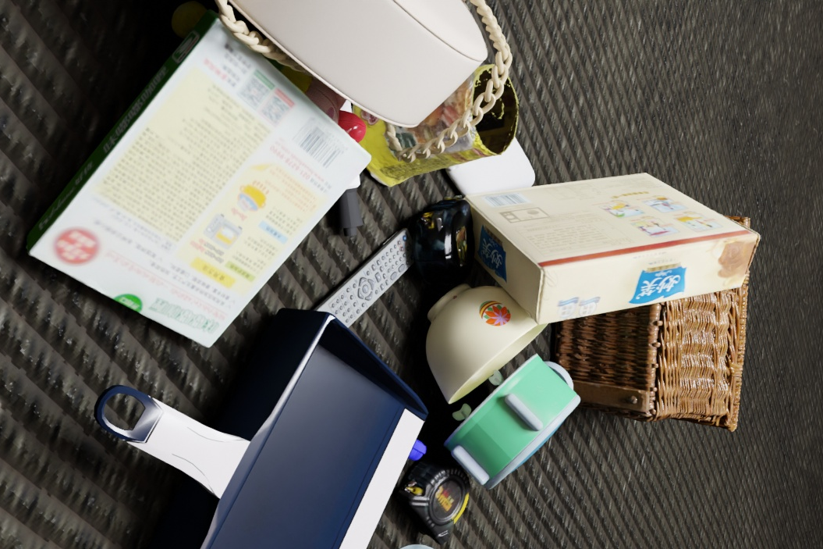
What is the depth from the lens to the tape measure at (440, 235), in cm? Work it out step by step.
Opposite edges: (445, 198), (445, 284)
Physical size parallel to the image plane ≈ 7.7 cm
Size in the image = 284 - 198 = 86 px
Focal length ≈ 720 px
Distance = focal length × physical size / size in the image = 720 × 7.7 / 86 = 64.5 cm
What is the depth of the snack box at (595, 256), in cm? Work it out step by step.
Opposite edges: (486, 269), (755, 232)
Physical size parallel to the image plane ≈ 24.6 cm
Size in the image = √((755 - 486)² + (269 - 232)²) = 272 px
Distance = focal length × physical size / size in the image = 720 × 24.6 / 272 = 65.1 cm
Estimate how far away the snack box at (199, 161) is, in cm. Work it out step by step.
Opposite edges: (281, 73), (96, 291)
Physical size parallel to the image plane ≈ 17.2 cm
Size in the image = √((281 - 96)² + (291 - 73)²) = 286 px
Distance = focal length × physical size / size in the image = 720 × 17.2 / 286 = 43.3 cm
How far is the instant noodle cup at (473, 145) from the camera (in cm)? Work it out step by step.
Opposite edges: (368, 172), (517, 93)
Physical size parallel to the image plane ≈ 13.6 cm
Size in the image = √((517 - 368)² + (172 - 93)²) = 169 px
Distance = focal length × physical size / size in the image = 720 × 13.6 / 169 = 57.9 cm
